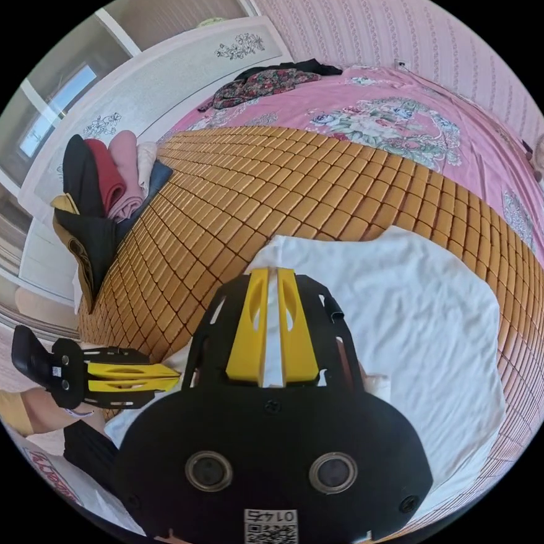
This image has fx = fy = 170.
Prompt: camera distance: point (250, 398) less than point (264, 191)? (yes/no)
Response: yes

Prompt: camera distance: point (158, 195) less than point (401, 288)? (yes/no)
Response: no

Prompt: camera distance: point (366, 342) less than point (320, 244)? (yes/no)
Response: yes

